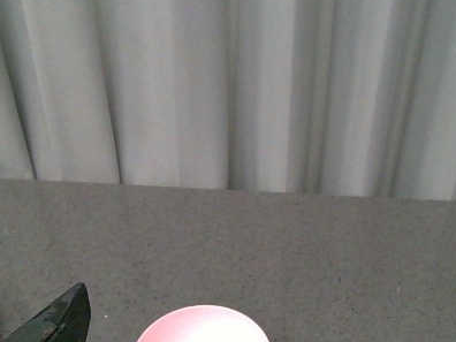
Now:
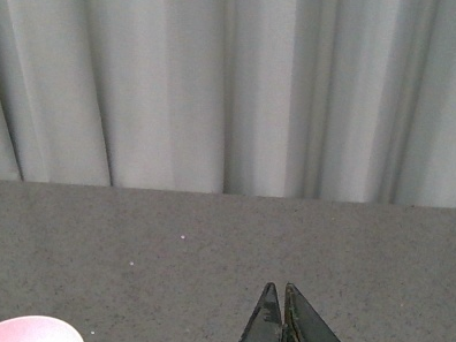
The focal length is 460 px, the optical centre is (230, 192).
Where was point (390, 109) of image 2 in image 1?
[386, 106]
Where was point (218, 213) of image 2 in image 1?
[223, 207]
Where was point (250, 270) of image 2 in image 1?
[254, 258]
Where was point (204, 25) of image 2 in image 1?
[208, 29]
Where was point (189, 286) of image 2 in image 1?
[196, 274]
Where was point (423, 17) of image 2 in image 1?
[415, 18]
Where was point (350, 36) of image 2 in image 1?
[346, 37]
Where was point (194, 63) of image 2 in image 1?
[198, 65]
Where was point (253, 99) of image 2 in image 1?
[255, 98]
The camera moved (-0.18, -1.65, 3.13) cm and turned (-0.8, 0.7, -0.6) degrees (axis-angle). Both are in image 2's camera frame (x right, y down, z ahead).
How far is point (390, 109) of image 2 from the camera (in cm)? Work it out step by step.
In image 1: (386, 106)
Lens distortion: small
Corrected for the turn = (386, 106) rotated by (0.8, -0.7, 0.6) degrees = (381, 101)
Parallax in x = 381 − 390 = -9 px, too small to triangulate
Depth ≈ 62.3 cm
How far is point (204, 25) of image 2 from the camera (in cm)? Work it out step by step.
In image 1: (208, 29)
Lens distortion: small
Corrected for the turn = (208, 29) rotated by (0.8, -0.7, 0.6) degrees = (204, 21)
Parallax in y = 21 − 25 = -4 px, too small to triangulate
Depth ≈ 57.1 cm
